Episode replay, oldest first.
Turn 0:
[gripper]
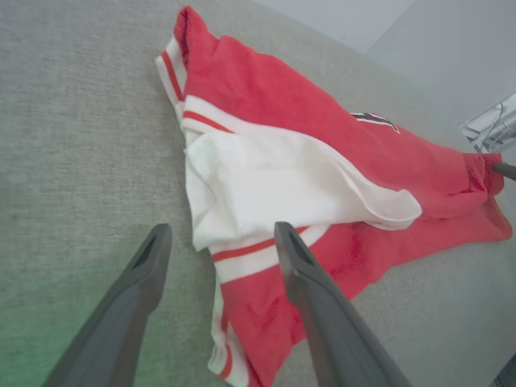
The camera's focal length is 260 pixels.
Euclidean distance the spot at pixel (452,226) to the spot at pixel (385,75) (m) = 0.23
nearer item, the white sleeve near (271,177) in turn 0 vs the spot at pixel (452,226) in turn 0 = white sleeve near (271,177) in turn 0
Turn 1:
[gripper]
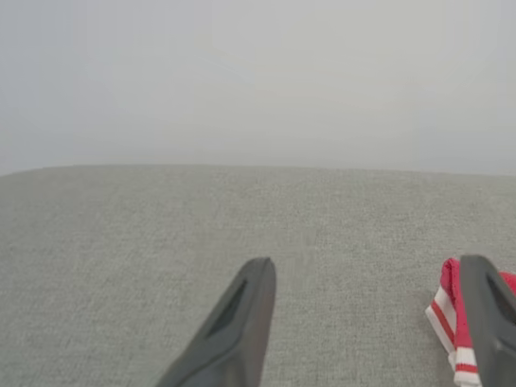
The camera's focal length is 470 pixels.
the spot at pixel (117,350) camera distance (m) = 0.26
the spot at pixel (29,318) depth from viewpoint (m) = 0.30
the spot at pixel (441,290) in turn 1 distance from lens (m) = 0.25
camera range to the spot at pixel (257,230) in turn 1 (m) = 0.35
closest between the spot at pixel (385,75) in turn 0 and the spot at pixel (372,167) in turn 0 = spot at pixel (372,167) in turn 0
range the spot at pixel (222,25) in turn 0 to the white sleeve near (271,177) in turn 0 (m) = 0.16
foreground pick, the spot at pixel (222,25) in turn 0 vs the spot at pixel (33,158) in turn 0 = spot at pixel (33,158) in turn 0
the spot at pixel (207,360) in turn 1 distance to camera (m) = 0.08
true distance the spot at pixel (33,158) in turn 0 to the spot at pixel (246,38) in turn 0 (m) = 0.20
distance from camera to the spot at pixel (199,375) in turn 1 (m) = 0.07
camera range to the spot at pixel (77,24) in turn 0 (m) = 0.14
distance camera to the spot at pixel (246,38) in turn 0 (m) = 0.23
